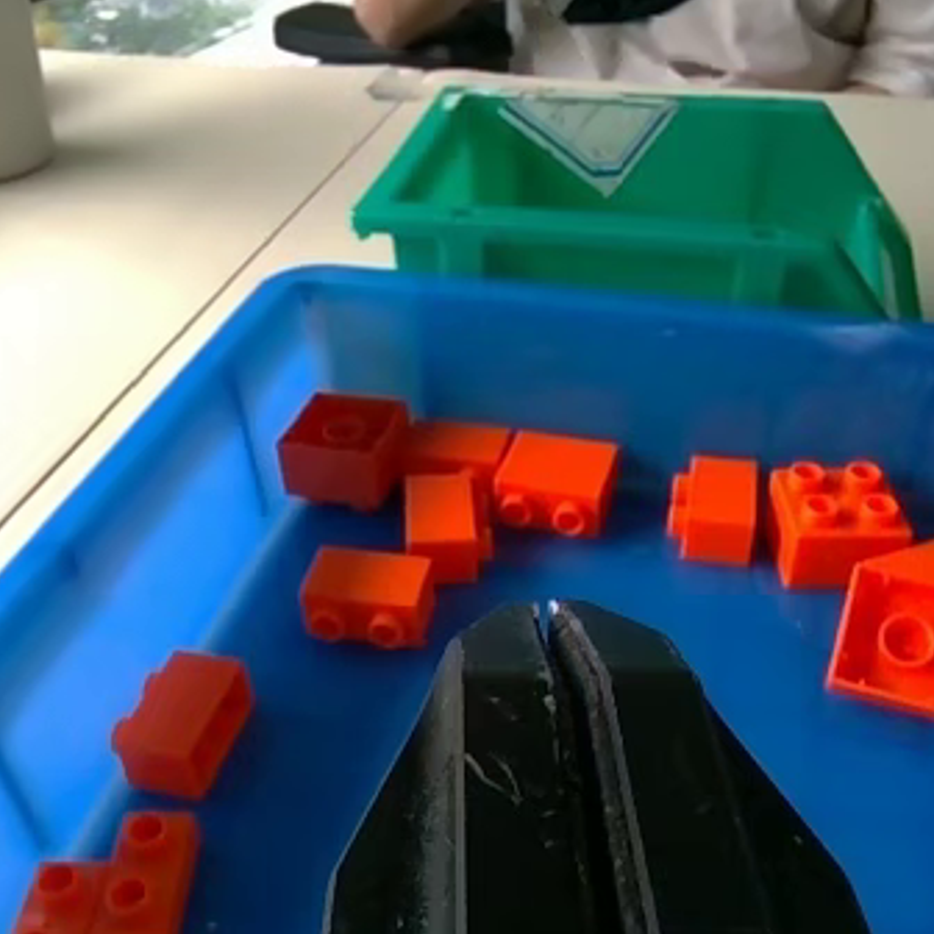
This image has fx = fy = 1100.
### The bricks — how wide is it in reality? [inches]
1.3 inches

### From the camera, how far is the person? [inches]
33.1 inches

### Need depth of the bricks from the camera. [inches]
10.6 inches

